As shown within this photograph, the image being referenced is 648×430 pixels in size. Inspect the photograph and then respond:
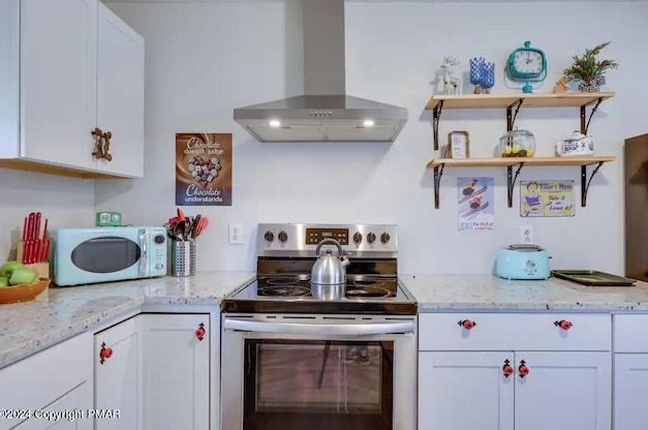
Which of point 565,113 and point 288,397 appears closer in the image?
point 288,397

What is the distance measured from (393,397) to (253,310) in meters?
0.64

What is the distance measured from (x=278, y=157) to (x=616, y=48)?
1.96 meters

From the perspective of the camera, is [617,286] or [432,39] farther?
[432,39]

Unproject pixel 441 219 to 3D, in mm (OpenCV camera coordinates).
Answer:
(656, 26, 2222)

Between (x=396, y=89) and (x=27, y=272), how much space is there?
191cm

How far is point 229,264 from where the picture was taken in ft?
7.45

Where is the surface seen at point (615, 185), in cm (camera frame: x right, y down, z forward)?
(159, -16, 218)

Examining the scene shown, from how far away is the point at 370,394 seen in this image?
157 cm

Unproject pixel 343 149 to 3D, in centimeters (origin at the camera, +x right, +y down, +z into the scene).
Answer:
(11, -37, 224)

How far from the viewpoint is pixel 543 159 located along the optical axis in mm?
1954

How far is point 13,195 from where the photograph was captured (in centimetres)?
171

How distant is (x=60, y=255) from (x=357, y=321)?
4.30 ft

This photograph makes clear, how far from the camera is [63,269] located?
5.69 feet

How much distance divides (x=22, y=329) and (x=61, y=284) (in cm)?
68

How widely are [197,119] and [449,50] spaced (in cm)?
146

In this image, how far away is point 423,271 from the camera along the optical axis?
2.23m

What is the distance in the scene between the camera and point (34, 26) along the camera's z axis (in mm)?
1425

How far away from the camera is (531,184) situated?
220 cm

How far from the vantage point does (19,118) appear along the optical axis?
138cm

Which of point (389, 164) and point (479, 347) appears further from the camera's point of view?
point (389, 164)
